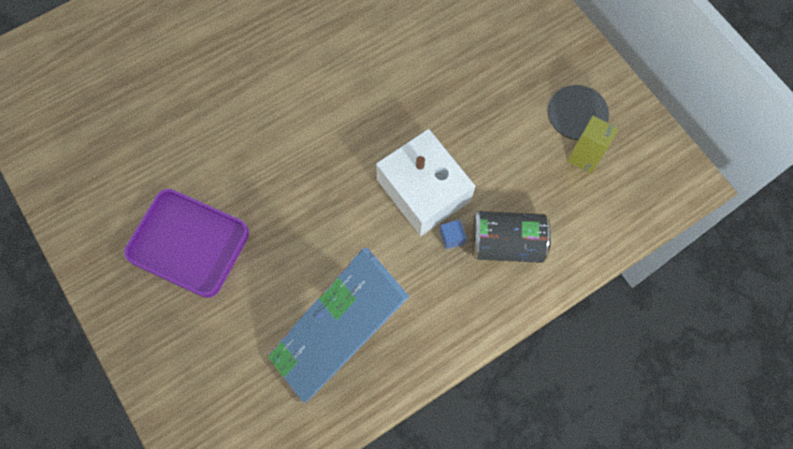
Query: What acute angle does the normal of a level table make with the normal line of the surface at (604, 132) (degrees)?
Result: 0
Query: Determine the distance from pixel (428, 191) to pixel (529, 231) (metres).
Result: 0.16
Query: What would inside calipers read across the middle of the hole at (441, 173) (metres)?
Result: 0.02
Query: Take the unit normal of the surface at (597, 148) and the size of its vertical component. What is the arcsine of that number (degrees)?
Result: 1
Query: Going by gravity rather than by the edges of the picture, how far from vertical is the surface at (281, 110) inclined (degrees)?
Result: 90
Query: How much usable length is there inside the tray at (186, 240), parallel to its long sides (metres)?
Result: 0.15
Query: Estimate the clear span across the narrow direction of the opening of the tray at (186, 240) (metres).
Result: 0.12
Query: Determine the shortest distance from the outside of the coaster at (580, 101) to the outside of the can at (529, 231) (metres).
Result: 0.16
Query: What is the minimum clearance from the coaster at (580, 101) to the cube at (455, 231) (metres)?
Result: 0.23
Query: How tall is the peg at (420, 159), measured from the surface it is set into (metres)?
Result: 0.02
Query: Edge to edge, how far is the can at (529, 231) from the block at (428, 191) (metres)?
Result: 0.03
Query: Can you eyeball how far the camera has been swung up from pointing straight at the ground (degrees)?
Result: 19
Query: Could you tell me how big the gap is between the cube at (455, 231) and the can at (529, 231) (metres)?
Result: 0.01
